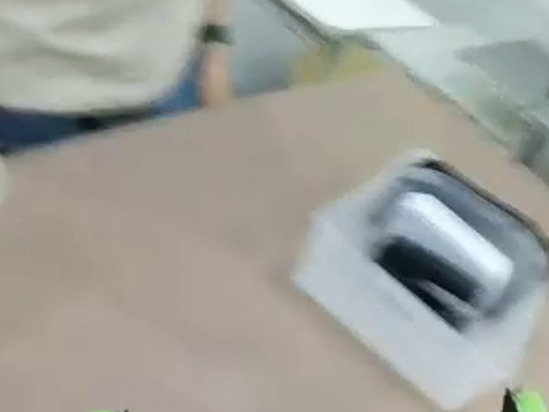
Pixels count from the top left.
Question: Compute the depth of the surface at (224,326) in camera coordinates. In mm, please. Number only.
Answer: 534

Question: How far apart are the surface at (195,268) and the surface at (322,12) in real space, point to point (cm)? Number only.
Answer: 85.6

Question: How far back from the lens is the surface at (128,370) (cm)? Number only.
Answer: 45.8

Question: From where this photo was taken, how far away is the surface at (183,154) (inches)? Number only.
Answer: 26.7

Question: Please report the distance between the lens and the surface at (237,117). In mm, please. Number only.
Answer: 789

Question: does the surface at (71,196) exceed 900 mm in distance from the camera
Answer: No

